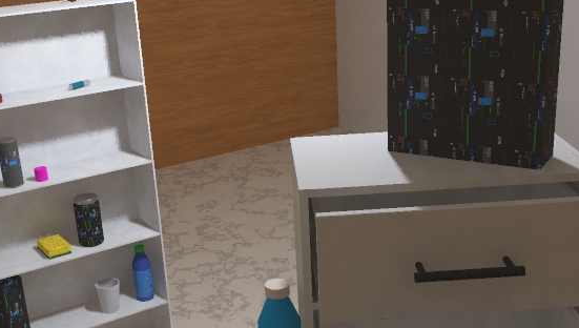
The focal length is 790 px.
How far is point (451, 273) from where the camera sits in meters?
0.833

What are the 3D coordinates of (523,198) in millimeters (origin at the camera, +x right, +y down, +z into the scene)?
(317, 46, 1074)

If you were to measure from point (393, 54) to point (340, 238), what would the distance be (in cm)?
25.1

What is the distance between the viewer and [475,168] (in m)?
0.928

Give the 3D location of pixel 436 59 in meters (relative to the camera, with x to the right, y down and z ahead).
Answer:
(0.173, -0.123, 0.939)

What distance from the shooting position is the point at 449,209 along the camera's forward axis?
0.847m

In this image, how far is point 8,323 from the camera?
2.241 m

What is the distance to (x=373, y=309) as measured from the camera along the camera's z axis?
2.888 feet

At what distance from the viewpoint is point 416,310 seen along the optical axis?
883mm

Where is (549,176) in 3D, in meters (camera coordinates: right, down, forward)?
(0.293, 0.014, 0.898)

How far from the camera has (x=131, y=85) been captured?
2261 mm

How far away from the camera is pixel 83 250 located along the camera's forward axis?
2327 mm

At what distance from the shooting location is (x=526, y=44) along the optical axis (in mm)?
879
